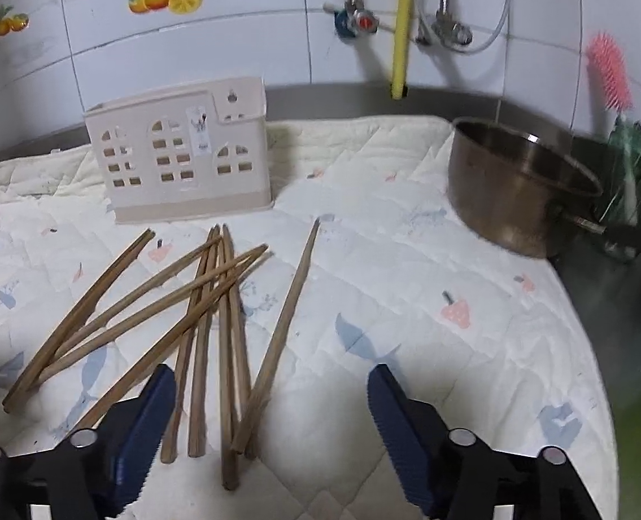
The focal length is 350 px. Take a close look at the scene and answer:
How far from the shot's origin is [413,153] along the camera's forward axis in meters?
0.468

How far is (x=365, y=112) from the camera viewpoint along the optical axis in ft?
1.495

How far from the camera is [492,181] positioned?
293 millimetres

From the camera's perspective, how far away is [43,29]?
0.289m

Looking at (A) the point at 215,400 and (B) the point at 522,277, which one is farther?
(B) the point at 522,277

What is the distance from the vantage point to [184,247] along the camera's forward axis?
12.46 inches

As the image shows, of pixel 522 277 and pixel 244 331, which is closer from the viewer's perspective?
pixel 244 331

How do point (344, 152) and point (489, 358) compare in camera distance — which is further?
point (344, 152)

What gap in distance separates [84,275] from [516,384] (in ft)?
1.271

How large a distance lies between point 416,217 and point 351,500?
0.946 feet

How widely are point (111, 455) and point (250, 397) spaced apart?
14.0 centimetres

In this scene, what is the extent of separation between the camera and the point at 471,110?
0.472 meters

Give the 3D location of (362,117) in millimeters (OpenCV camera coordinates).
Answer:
(64, -200, 458)

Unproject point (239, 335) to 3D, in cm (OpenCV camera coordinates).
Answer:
(-5.5, 5.2, 23.1)

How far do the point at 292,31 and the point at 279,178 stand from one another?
208 millimetres

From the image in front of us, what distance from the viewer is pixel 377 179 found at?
442 mm

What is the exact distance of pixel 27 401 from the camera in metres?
0.172
